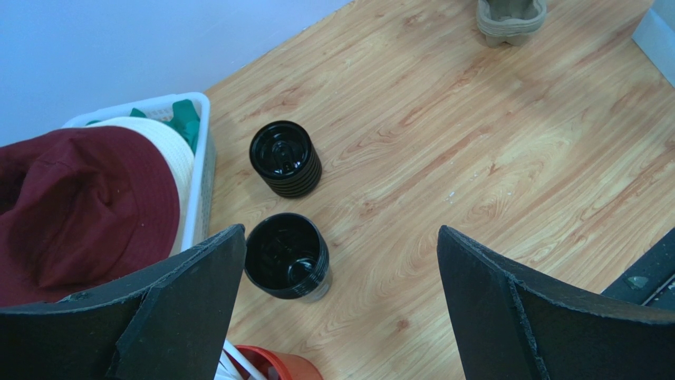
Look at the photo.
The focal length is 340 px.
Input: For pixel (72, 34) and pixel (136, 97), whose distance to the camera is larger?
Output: Pixel (136, 97).
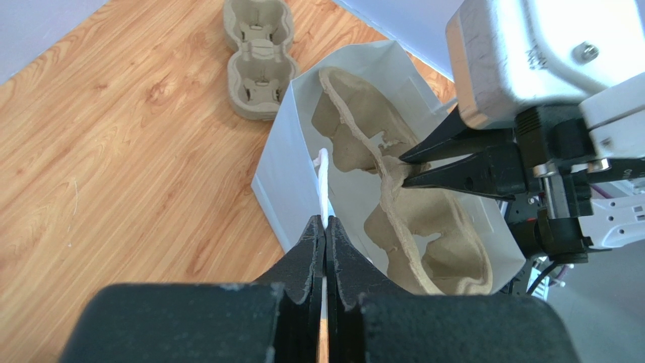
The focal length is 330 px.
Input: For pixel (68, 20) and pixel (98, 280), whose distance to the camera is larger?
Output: Pixel (68, 20).
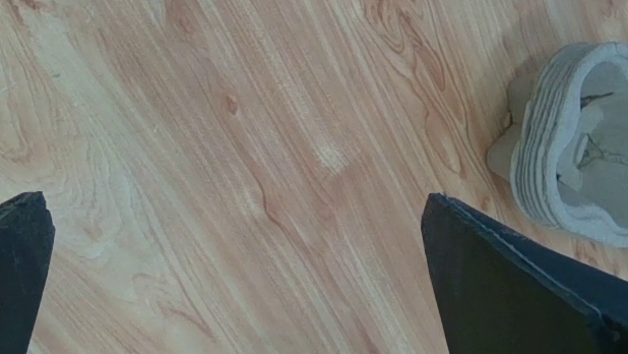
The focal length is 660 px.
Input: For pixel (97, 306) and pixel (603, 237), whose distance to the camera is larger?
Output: Pixel (603, 237).
